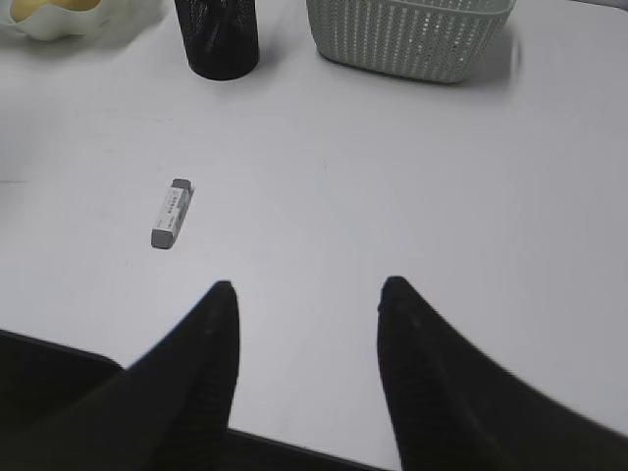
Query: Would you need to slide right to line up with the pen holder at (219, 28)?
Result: nope
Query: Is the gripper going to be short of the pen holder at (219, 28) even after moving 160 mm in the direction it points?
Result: yep
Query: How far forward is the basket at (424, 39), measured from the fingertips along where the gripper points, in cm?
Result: 37.3 cm
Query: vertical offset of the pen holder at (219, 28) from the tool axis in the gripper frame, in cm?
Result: 4.7 cm up
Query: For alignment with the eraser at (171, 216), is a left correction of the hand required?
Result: yep
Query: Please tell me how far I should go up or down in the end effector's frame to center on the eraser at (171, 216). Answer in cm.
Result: 8.3 cm down
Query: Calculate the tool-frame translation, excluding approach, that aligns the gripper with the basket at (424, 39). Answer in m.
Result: 0.112 m to the right and 0.038 m up
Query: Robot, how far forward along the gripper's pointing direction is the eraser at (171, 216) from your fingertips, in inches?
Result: 9.8 in
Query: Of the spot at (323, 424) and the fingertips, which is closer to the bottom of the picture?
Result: the spot at (323, 424)
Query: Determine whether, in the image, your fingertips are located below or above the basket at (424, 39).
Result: below
